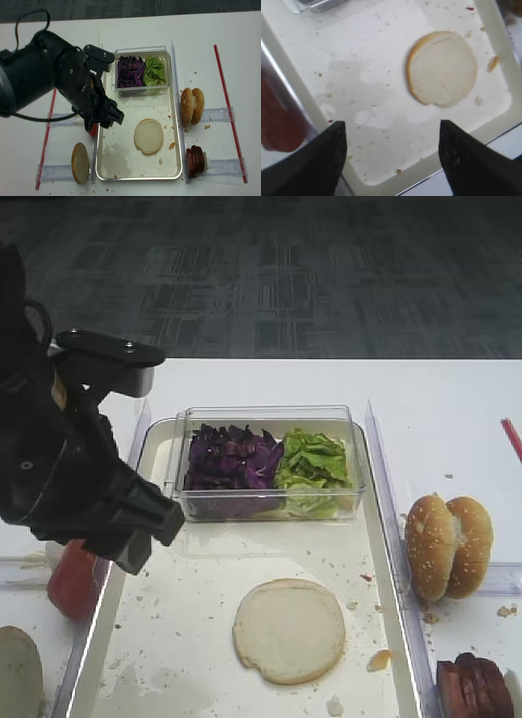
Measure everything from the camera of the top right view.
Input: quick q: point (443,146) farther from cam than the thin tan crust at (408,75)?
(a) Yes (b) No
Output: b
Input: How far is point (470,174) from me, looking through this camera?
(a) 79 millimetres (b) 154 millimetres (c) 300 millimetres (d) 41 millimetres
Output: a
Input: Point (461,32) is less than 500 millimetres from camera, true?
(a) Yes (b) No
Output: a
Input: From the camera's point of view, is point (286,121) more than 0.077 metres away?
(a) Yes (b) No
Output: a
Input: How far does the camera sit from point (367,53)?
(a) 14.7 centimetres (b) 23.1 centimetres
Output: b
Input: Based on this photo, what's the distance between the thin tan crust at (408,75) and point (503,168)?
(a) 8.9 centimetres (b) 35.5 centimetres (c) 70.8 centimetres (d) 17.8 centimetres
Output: d
